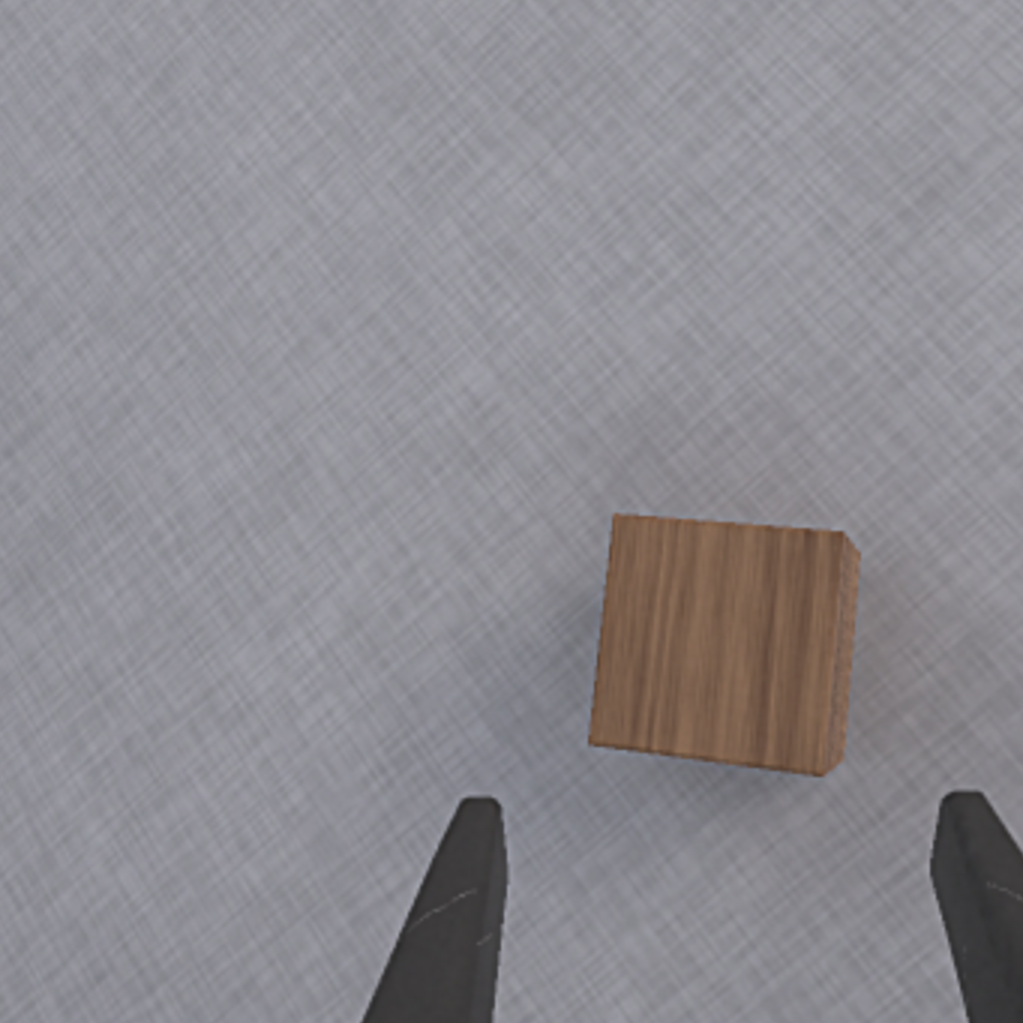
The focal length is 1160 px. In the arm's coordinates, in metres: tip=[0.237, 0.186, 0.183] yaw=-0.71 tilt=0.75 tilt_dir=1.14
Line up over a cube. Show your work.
Cube: at (727, 643)
Where the gripper would land, going straight down: (812, 769)
Error right in the image ≈ -0.009 m
Error up in the image ≈ 0.025 m
Image right, in the arm's axes = (cos(yaw), sin(yaw)) = (cos(-0.71), sin(-0.71)) = (0.758, -0.652)
Image up, in the arm's axes = (-sin(yaw), cos(yaw)) = (0.652, 0.758)
Move = error right × image right + error up × image up = -0.009 × (0.758, -0.652) + 0.025 × (0.652, 0.758) = (0.009, 0.025) m
Goal = tip + move = (0.237, 0.186) + (0.009, 0.025) = (0.246, 0.211) m
Distance to move = √(0.009² + 0.025²) = 0.027 m
Lined up to begin with (within 0.02 m)? 0.027 ≥ 0.02, so no
